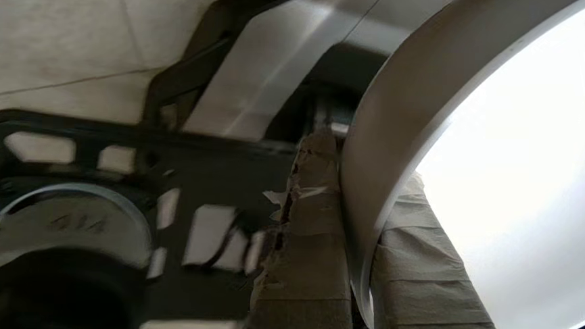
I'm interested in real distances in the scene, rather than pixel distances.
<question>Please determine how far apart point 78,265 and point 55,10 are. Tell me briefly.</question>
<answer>Roughly 50.5 centimeters.</answer>
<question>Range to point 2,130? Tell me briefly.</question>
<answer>Around 25.2 centimeters.</answer>
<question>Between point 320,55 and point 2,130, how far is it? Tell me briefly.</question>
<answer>Around 29.9 centimeters.</answer>
